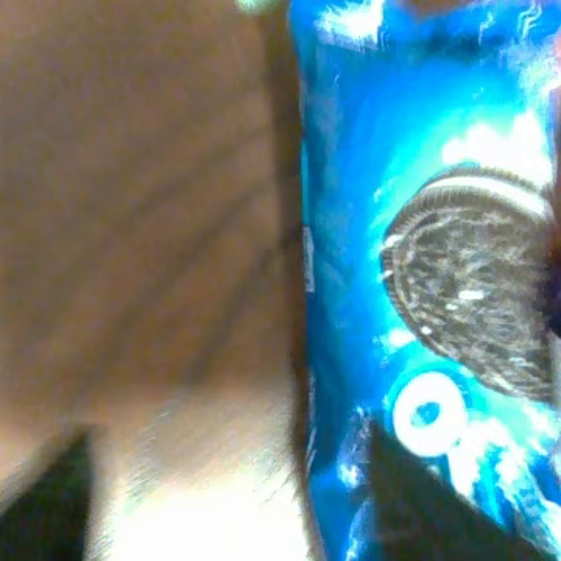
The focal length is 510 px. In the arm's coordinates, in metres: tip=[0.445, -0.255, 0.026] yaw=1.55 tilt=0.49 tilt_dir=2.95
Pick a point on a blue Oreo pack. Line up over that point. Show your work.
Blue Oreo pack: pixel (430, 88)
Going straight down, the gripper lands at: (204, 423)
Gap right in the picture ≈ 0.047 m
Gap up in the picture ≈ 0.077 m
Picture right, in the arm's axes = (cos(yaw), sin(yaw)) = (cos(1.55), sin(1.55)) = (0.021, 1.000)
Picture up, in the arm's axes = (-sin(yaw), cos(yaw)) = (-1.000, 0.021)
Move = gap right · picture right + gap up · picture up = 0.047 · (0.021, 1.000) + 0.077 · (-1.000, 0.021) = (-0.076, 0.049) m
Target = tip + move = (0.445, -0.255) + (-0.076, 0.049) = (0.369, -0.206) m
Length of the move = √((-0.076)² + 0.049²) = 0.090 m
Lined up before the move (within 0.02 m)? 0.090 ≥ 0.02, so no
